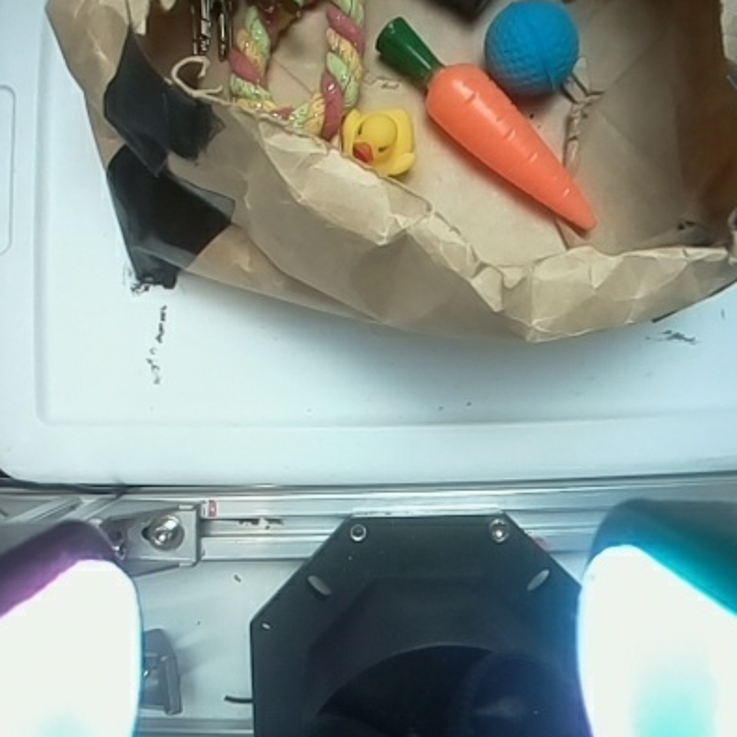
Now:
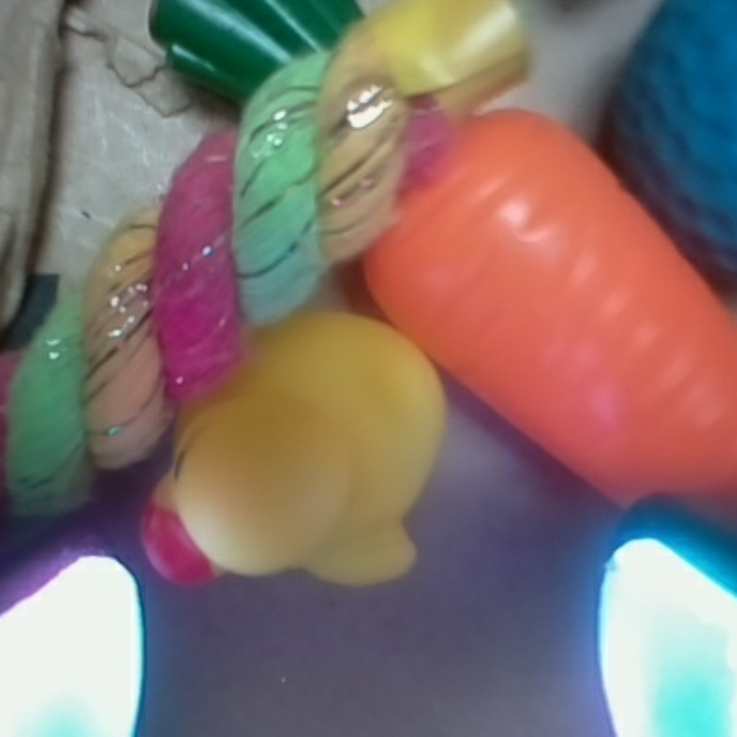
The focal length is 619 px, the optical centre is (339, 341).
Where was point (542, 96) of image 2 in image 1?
[472, 52]
